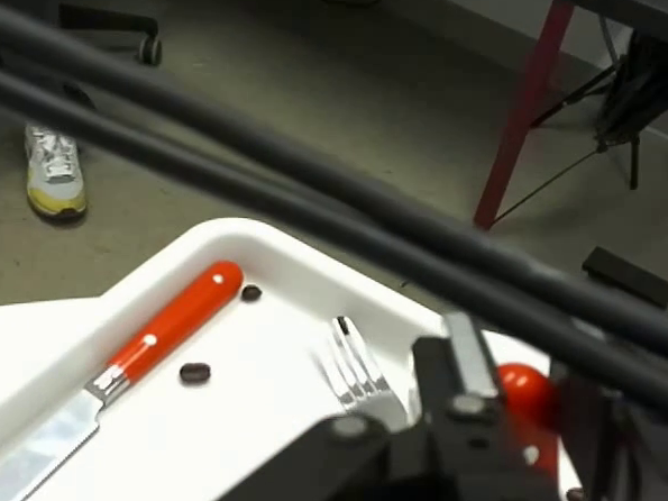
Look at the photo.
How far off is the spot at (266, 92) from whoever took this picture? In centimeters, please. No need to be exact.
210

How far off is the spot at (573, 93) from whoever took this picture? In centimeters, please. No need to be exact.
219

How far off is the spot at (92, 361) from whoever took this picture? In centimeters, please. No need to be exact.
35

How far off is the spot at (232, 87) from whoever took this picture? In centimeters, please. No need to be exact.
210

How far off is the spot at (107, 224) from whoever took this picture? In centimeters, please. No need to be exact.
160

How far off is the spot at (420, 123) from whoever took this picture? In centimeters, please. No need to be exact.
209

